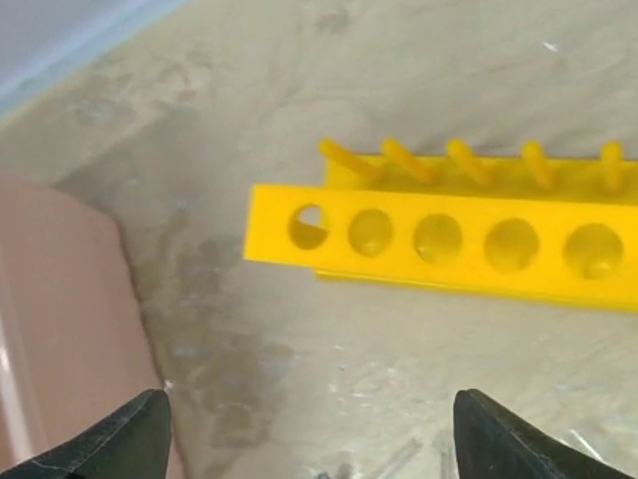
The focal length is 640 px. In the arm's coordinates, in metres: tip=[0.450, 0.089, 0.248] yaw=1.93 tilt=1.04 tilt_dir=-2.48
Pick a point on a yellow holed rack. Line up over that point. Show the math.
Yellow holed rack: pixel (569, 231)
Going straight down, the gripper lands at: (505, 389)
Gap right in the image ≈ 0.045 m
Gap up in the image ≈ 0.064 m
Image right, in the arm's axes = (cos(yaw), sin(yaw)) = (cos(1.93), sin(1.93)) = (-0.352, 0.936)
Image up, in the arm's axes = (-sin(yaw), cos(yaw)) = (-0.936, -0.352)
Move = gap right × image right + gap up × image up = 0.045 × (-0.352, 0.936) + 0.064 × (-0.936, -0.352) = (-0.076, 0.020) m
Target = tip + move = (0.450, 0.089) + (-0.076, 0.020) = (0.374, 0.109) m
Length of the move = √((-0.076)² + 0.020²) = 0.079 m
Lined up before moving (within 0.02 m)? 0.079 ≥ 0.02, so no
